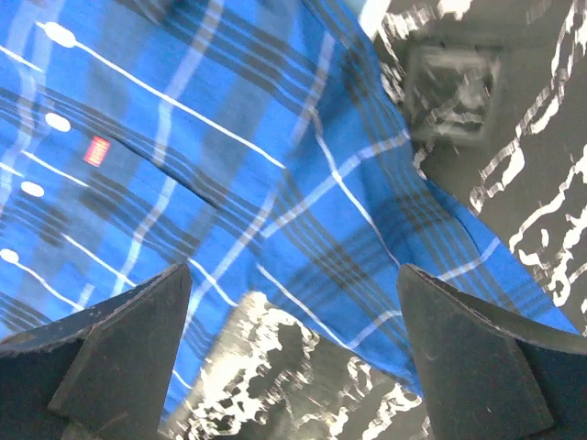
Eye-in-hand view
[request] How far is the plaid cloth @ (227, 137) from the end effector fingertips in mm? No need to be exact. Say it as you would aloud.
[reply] one hundred eighty-four millimetres
